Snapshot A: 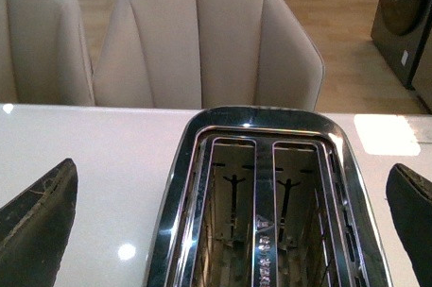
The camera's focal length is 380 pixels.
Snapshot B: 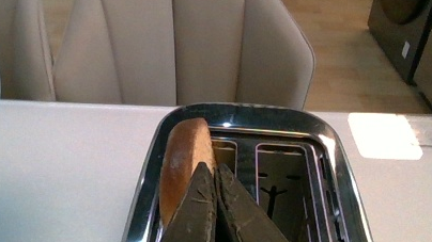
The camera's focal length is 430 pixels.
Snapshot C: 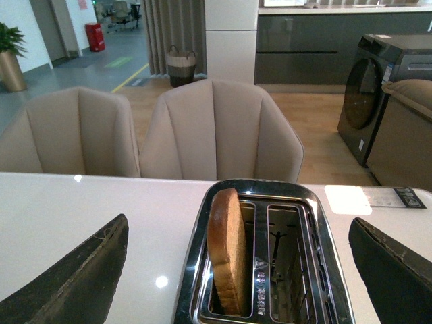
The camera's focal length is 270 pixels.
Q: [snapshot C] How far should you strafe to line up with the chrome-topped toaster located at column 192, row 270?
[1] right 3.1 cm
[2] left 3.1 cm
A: 2
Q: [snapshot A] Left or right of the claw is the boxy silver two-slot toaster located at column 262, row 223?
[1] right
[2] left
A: 1
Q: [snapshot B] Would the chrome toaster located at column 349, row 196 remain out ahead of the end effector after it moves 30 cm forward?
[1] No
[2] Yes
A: 1
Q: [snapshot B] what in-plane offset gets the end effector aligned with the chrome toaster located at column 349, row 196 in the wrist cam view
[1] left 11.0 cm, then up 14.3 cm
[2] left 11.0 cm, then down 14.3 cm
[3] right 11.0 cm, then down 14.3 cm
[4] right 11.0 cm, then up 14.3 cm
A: 3
